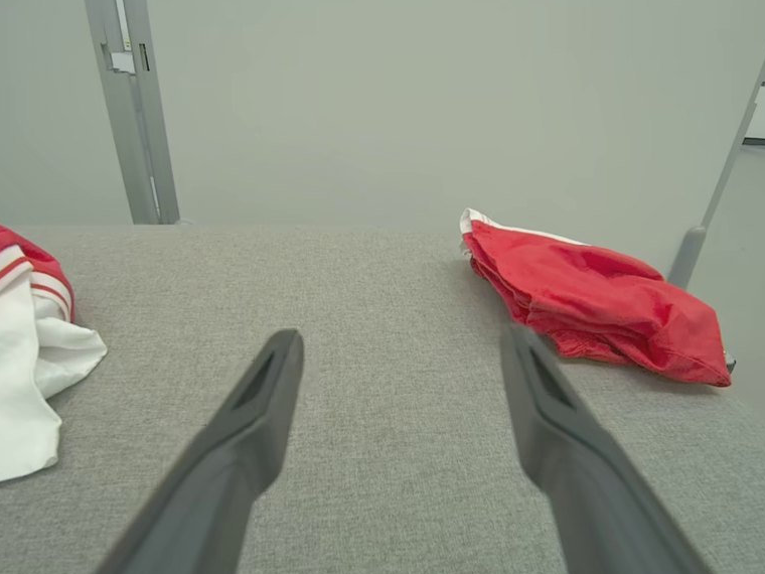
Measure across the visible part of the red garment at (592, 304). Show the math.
True span ≈ 16.5 cm
Opposite edges: (475, 271), (721, 341)
Span in pixels = √((721 - 475)² + (341 - 271)²) = 256 px
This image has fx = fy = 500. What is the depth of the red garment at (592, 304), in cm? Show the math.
Distance = focal length · true span / span in pixels = 500 · 16.5 / 256 = 32.2 cm
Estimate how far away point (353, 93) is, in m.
0.743
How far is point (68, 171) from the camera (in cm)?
74.3
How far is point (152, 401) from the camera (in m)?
0.268
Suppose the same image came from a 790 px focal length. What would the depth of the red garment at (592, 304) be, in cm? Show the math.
Distance = focal length · true span / span in pixels = 790 · 16.5 / 256 = 50.9 cm
